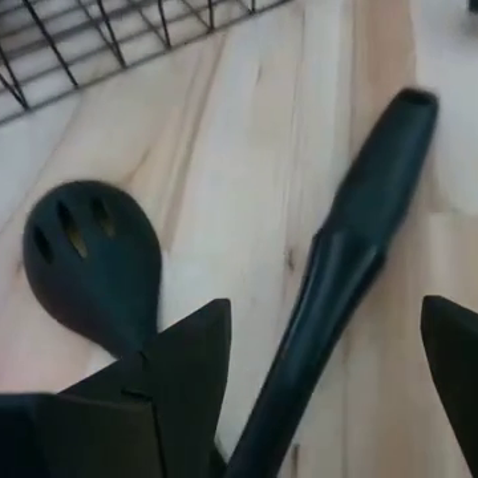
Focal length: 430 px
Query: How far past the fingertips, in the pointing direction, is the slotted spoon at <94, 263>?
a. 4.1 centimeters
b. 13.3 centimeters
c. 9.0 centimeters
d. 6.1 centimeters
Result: d
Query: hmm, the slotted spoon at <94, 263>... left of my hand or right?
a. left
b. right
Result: a
